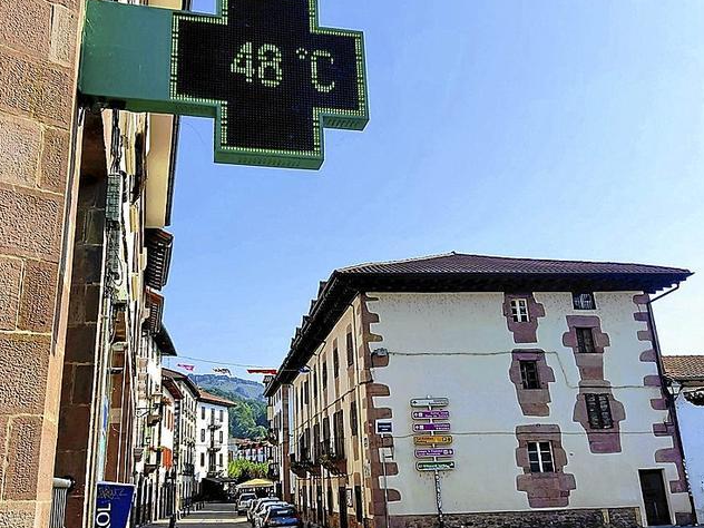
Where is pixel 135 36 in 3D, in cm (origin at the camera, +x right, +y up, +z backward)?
(-101, 106, -291)

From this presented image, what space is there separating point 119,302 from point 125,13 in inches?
122

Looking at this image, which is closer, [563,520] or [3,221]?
[3,221]

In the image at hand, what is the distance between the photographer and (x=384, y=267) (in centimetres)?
2109

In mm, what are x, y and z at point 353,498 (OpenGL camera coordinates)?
(38, -7681, -20846)

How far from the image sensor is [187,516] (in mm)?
44746

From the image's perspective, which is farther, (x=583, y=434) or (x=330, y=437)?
(x=330, y=437)

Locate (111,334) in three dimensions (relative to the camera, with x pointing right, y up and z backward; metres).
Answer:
(-2.13, -0.63, -5.52)

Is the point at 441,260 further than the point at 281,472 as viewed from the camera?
No

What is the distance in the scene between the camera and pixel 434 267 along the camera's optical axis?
2157cm

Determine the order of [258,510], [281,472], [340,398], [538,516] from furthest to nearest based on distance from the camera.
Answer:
[281,472] > [258,510] > [340,398] > [538,516]

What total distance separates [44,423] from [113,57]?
1.69m

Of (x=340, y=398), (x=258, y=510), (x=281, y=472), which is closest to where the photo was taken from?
(x=340, y=398)

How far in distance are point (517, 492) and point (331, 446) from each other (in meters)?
7.39

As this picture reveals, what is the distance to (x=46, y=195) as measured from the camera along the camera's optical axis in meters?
2.27

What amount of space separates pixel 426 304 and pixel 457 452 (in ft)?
15.3

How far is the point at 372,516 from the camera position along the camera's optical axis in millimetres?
18317

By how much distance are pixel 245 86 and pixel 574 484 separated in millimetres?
19793

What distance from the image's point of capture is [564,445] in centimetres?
2023

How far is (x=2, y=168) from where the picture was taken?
2187mm

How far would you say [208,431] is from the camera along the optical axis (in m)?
72.3

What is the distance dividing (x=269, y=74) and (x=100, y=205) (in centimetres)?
171

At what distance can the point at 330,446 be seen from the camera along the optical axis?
24234mm
